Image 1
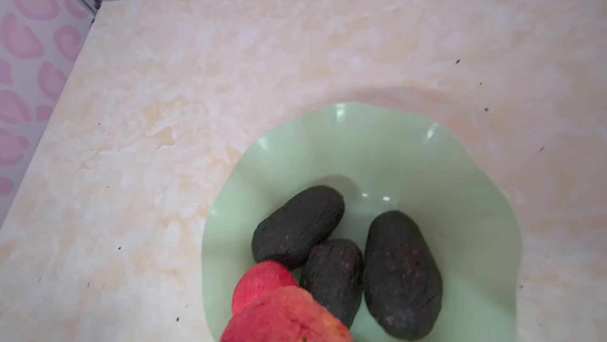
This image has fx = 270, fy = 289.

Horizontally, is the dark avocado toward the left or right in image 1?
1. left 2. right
2.

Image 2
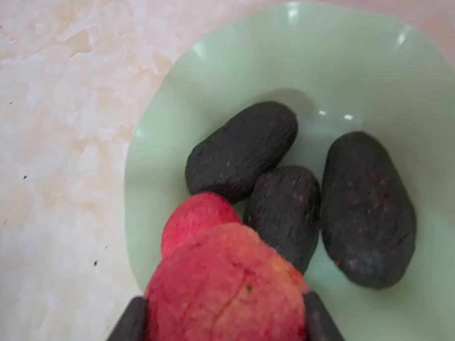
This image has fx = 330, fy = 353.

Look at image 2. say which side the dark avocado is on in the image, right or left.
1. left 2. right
2.

